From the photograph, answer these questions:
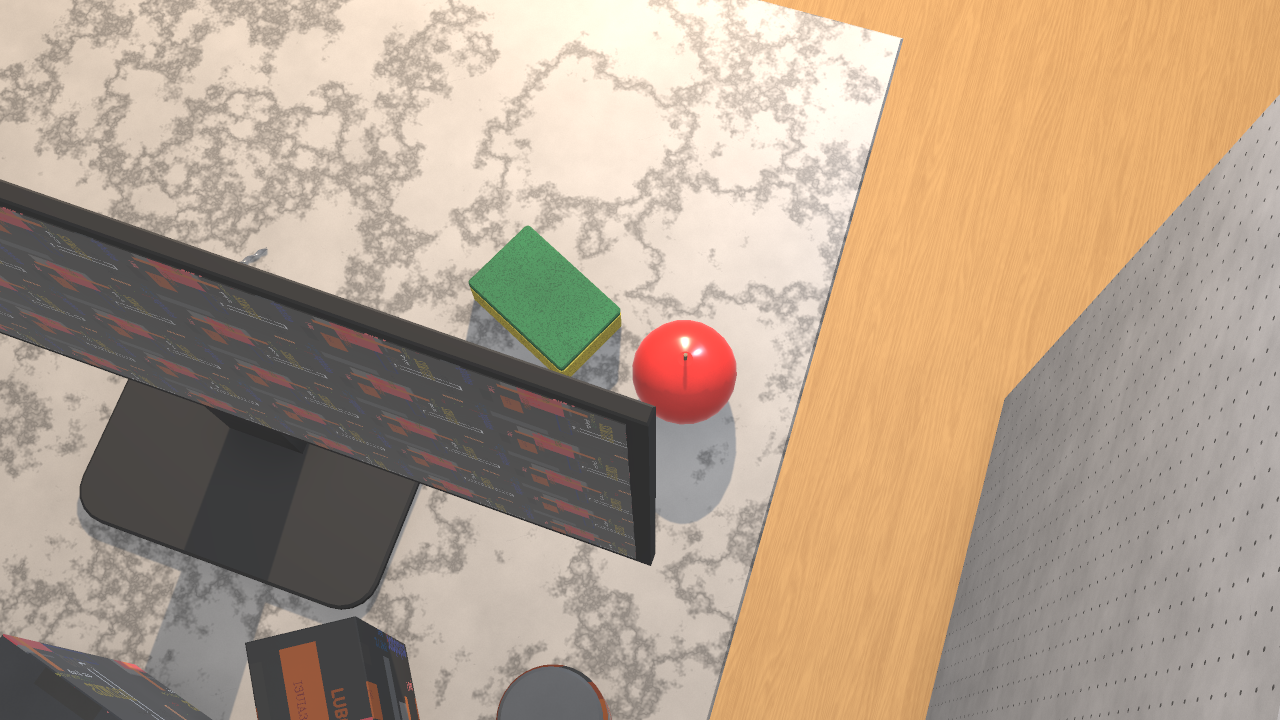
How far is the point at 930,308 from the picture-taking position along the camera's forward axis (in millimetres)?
1937

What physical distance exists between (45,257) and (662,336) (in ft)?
1.494

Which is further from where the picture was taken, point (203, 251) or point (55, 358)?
point (55, 358)

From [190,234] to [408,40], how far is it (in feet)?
0.714

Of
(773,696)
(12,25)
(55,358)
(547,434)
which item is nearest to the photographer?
(547,434)

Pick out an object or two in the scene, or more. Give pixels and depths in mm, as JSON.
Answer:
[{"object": "monitor", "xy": [310, 395], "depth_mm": 726}]

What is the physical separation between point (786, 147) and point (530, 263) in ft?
0.701

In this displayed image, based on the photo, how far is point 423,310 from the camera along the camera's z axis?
3.510ft

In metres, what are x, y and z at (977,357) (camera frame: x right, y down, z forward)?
(0.433, -0.003, 1.918)

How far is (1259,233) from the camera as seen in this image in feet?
3.335

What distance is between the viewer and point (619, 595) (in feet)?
3.323

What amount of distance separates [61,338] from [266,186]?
0.284 m

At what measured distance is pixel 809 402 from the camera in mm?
1904

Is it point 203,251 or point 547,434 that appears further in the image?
point 547,434

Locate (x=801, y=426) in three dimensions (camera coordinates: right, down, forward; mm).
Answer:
(205, 84, 1896)

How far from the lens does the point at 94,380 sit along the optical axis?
3.471 ft

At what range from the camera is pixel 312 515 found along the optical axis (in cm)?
102.0

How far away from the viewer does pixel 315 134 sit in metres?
1.108
